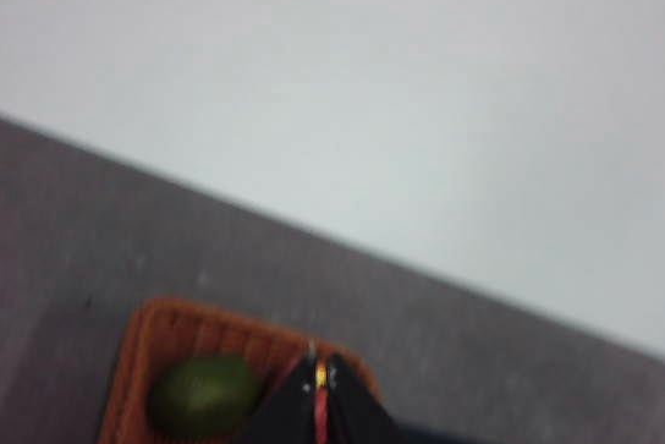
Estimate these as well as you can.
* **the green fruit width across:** 8 centimetres
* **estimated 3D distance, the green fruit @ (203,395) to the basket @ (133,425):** 5 centimetres
